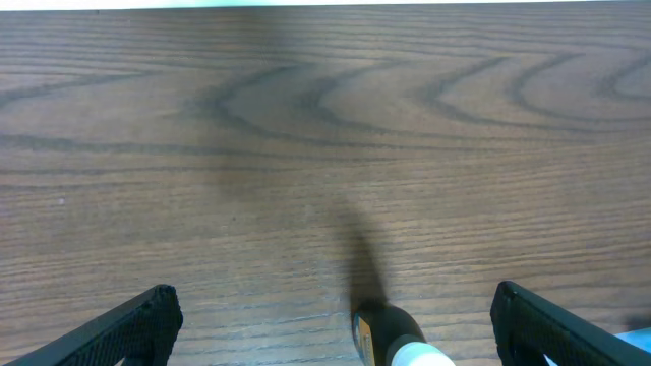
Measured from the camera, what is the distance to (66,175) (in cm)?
26.2

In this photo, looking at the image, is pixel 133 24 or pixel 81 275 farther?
pixel 133 24

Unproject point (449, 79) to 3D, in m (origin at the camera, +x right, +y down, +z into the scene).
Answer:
(0.120, -0.103, 0.326)

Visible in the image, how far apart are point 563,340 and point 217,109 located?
284mm

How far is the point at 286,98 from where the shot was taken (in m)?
0.30

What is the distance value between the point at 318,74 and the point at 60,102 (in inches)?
8.74

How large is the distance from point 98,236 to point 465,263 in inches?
11.86

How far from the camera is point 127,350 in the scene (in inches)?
2.88

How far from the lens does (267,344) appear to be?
0.25 meters

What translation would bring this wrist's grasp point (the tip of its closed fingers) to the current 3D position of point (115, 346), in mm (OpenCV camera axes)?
(-44, 0, -26)

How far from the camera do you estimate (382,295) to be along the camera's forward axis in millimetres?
271

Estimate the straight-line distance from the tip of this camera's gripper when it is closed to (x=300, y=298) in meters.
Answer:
0.18

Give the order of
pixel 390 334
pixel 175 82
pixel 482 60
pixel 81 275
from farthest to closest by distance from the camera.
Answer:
pixel 482 60 > pixel 175 82 > pixel 81 275 > pixel 390 334

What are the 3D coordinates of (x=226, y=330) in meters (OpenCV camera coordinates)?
(-0.078, 0.112, 0.251)

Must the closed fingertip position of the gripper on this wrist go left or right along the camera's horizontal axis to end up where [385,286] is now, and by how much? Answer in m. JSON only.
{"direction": "right", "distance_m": 0.048}

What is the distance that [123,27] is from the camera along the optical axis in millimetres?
297

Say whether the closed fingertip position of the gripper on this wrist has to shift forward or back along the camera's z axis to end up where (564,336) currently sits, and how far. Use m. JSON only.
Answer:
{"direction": "back", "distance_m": 0.029}

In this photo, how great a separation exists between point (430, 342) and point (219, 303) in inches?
6.80

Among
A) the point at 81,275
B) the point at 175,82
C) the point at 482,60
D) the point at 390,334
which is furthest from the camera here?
the point at 482,60

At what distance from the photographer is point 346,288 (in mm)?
269

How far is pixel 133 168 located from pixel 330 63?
0.644 ft

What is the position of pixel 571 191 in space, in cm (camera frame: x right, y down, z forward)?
(23.4, 0.7, 31.4)

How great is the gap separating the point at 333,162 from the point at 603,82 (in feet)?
1.01

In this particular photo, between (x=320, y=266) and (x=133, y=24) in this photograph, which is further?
(x=133, y=24)

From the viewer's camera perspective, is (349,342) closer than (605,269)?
Yes

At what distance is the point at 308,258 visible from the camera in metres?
0.27

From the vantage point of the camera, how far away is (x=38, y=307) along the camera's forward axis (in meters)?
0.24
